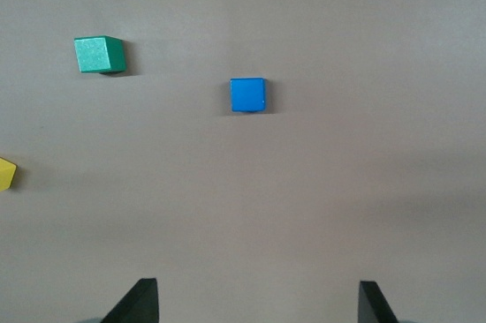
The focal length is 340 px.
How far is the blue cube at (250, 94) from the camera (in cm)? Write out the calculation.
Actual span ~ 5.1 cm
Edge pixels: (231, 94), (265, 94)
Span in the image = 265 - 231 = 34 px
Distance from the camera = focal length * actual span / span in the image = 340 * 5.1 / 34 = 51.0 cm
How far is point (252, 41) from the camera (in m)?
0.536
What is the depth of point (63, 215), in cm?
60.6
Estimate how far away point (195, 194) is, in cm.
59.4
